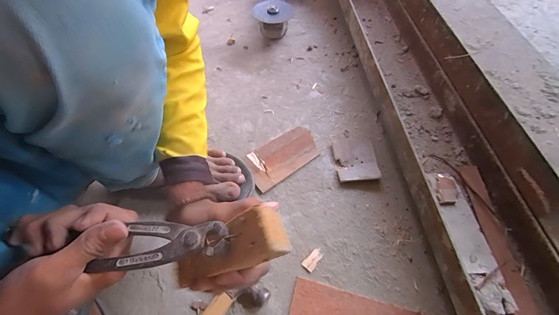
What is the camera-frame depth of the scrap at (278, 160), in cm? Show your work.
Edges: (252, 175), (313, 138)
True size across the view ≈ 13.7 cm
Size in the image = √((313 - 252)² + (175 - 138)²) = 71 px
Focal length ≈ 280 px
Distance = focal length · true size / size in the image = 280 · 13.7 / 71 = 54.0 cm
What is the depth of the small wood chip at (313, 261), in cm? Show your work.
Edges: (320, 248), (303, 267)
True size across the view ≈ 4.0 cm
Size in the image = √((320 - 303)² + (267 - 248)²) = 25 px
Distance = focal length · true size / size in the image = 280 · 4.0 / 25 = 44.8 cm
